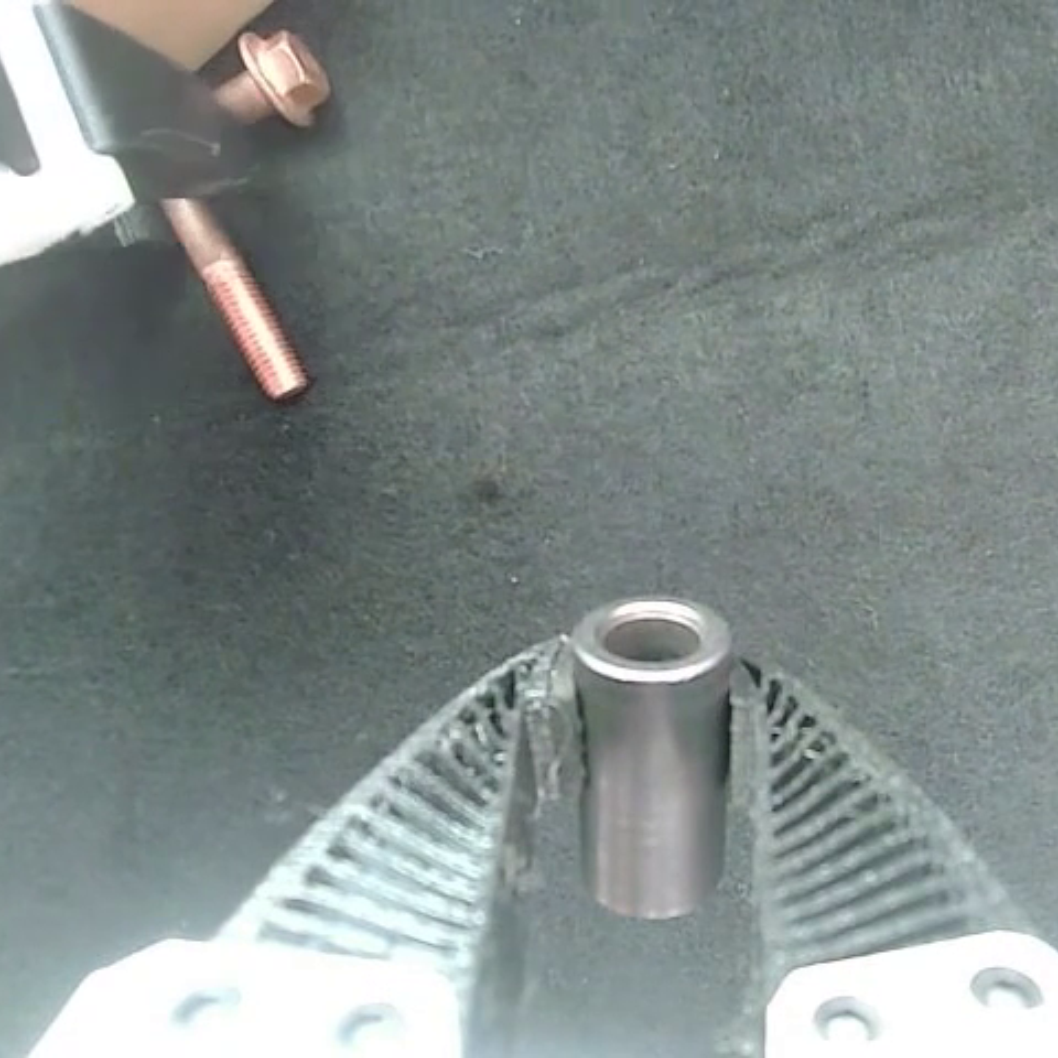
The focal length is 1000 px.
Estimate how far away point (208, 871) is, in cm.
22.4
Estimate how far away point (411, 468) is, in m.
0.223
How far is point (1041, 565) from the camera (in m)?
0.200
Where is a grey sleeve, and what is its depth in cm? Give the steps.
Pixel: (646, 761)
Opposite edges: (652, 598), (652, 918)
Apparent span = 918 - 598 = 320 px
Real span: about 4.1 cm
Distance from the camera = focal length * real span / apparent span = 1000 * 4.1 / 320 = 12.8 cm
